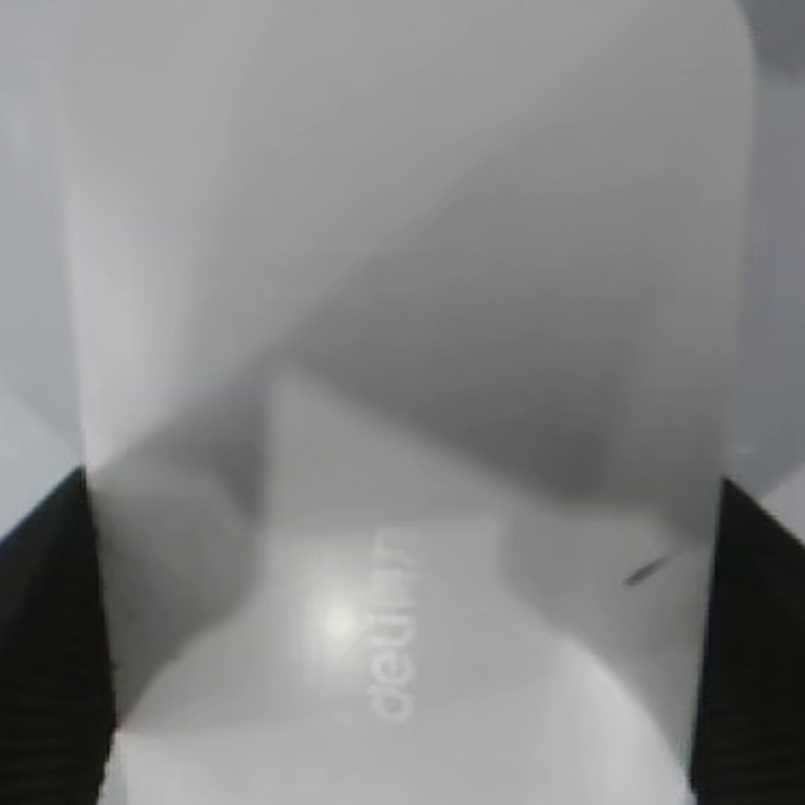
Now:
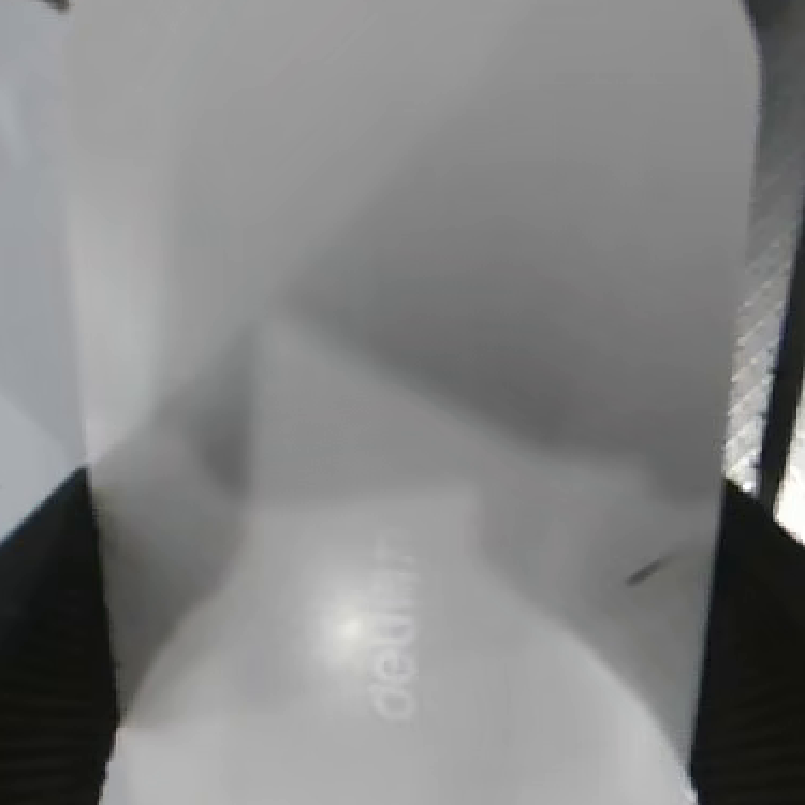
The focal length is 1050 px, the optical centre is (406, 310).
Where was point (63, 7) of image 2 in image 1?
out of view
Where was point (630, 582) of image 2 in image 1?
moved
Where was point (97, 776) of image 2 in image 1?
on the gripper
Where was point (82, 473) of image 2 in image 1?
on the gripper
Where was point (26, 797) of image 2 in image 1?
on the gripper
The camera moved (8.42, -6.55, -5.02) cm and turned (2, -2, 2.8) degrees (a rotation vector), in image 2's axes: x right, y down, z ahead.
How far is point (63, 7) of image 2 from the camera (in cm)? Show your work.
Same point in image 1: out of view, so can't triangulate
Estimated depth ≈ 12.0 cm
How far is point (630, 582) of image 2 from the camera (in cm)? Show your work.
Same point in image 1: it moved, so can't triangulate
Estimated depth ≈ 10.3 cm
